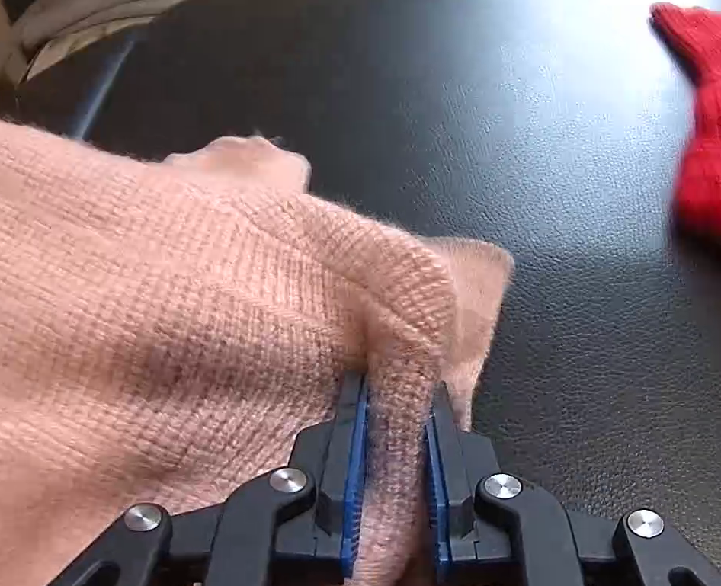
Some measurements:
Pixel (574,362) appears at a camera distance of 12.8 cm.
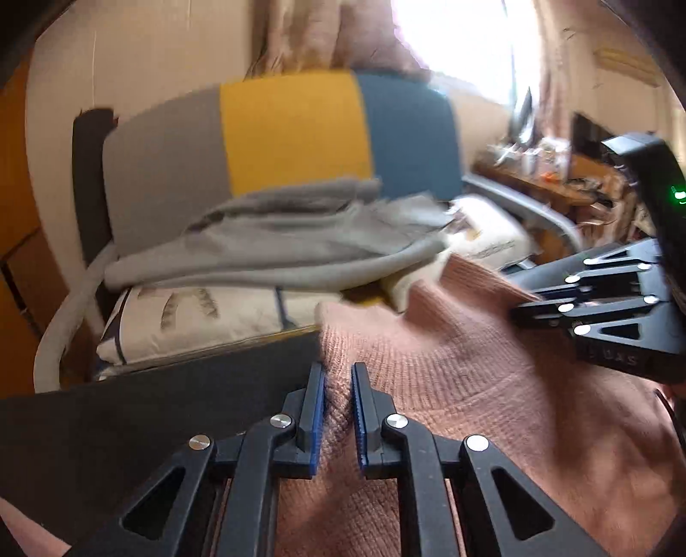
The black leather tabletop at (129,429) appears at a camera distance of 15.6 cm.
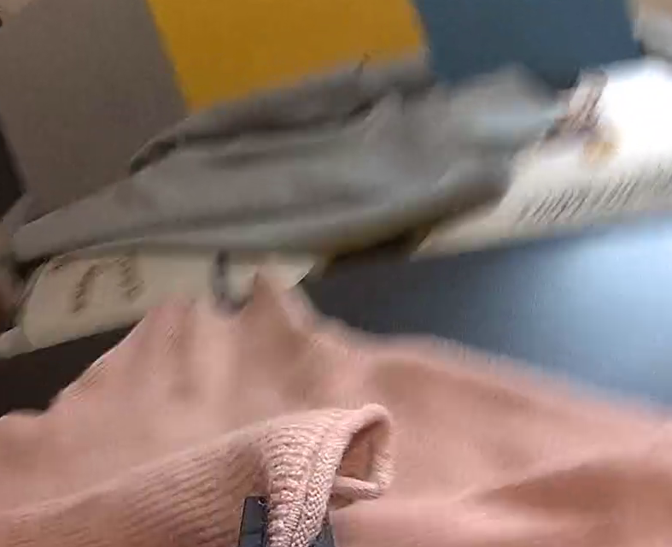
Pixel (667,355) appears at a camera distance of 24.0 cm.
